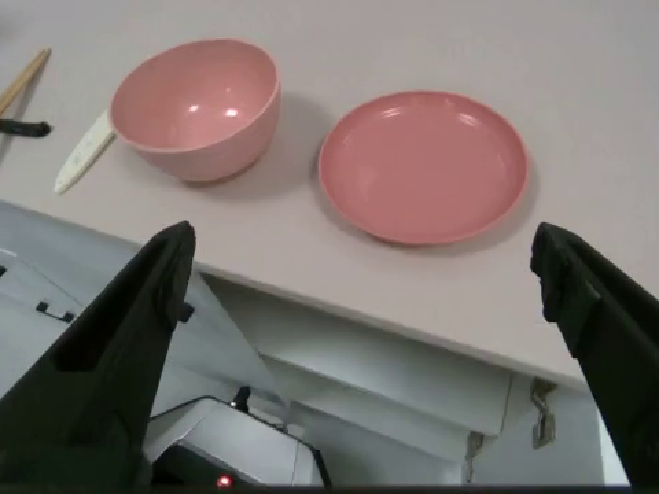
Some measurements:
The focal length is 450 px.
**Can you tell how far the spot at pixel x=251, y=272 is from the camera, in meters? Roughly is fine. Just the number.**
0.35

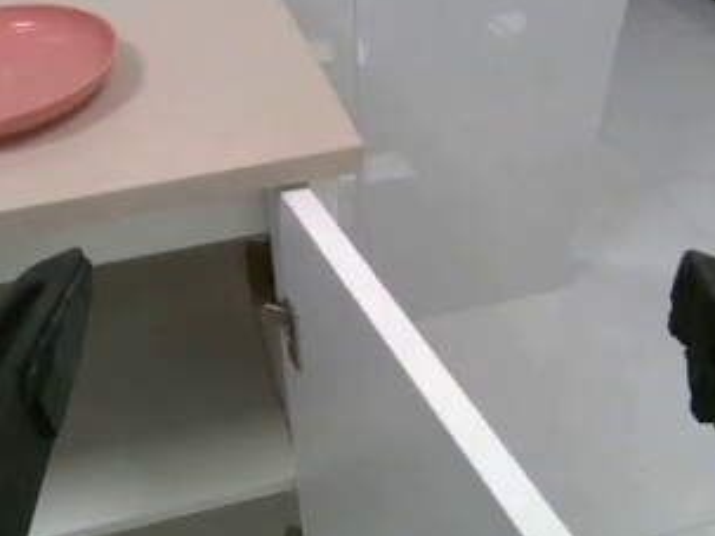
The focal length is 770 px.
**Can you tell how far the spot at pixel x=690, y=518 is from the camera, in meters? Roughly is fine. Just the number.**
1.05

